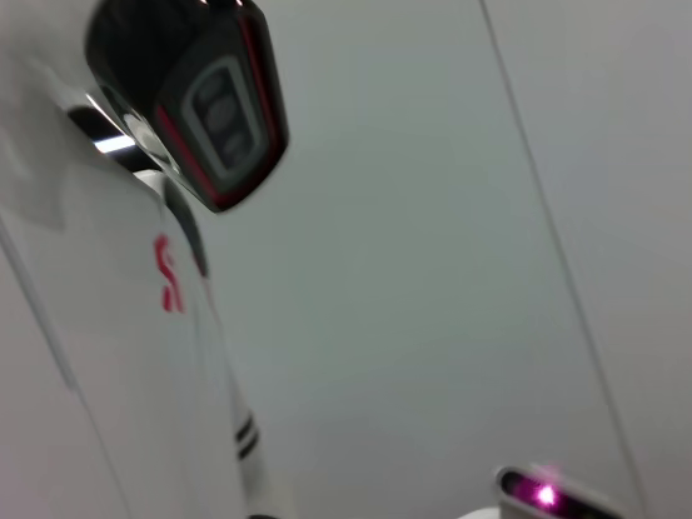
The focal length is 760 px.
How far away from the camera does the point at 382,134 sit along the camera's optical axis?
3.002 feet

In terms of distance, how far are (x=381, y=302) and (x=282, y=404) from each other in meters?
0.17

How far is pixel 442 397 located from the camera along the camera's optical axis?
0.86m

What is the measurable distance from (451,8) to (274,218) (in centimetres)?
33.5

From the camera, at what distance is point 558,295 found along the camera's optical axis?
864 mm

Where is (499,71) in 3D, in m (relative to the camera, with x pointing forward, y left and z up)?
(0.914, -0.186, 0.227)

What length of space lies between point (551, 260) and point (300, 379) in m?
0.32

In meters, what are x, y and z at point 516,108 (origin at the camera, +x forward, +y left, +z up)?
(0.906, -0.204, 0.182)

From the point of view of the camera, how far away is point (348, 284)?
89.4 centimetres

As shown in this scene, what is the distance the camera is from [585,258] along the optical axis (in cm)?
86.7

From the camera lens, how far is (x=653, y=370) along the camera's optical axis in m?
0.84

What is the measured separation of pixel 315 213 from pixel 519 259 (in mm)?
247

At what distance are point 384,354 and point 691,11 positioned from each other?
545 millimetres

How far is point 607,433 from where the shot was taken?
831mm

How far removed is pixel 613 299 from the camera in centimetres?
85.5

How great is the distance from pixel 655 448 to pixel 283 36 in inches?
25.48

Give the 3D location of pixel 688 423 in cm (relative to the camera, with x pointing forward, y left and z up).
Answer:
(82.1, -37.5, -18.0)

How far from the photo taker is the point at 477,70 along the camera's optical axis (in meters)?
0.92
